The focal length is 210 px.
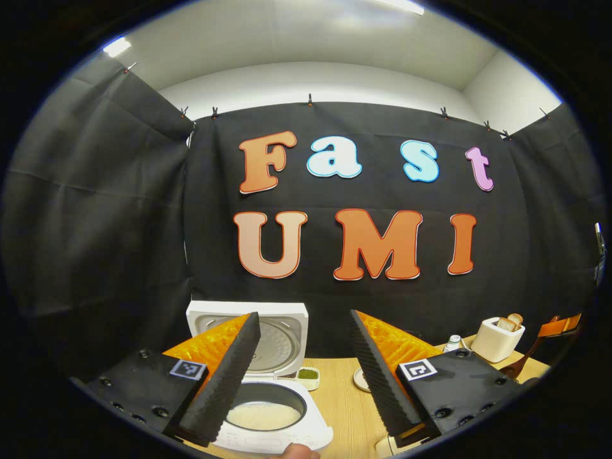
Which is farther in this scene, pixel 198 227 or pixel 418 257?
pixel 198 227

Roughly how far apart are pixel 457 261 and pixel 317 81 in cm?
137.1

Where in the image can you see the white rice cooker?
(270,415)

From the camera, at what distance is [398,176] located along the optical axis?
792 millimetres

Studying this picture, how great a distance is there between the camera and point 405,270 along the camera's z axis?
0.75m

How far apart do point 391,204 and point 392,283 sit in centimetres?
36.6

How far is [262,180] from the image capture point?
0.88m

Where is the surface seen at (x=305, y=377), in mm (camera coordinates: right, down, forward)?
(-1, 579, 531)

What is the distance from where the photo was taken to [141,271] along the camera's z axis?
1.900 ft

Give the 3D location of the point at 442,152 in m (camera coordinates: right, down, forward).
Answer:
(0.682, -0.436, 0.781)

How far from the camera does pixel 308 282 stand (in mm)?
809

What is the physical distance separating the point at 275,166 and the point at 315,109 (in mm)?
435

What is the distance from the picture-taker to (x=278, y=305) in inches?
14.96

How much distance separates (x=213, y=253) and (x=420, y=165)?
107.4 cm

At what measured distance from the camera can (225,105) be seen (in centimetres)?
97.0

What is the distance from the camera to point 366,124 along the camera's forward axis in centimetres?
84.3

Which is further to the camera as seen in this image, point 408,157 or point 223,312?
point 408,157

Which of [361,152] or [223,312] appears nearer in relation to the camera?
[223,312]
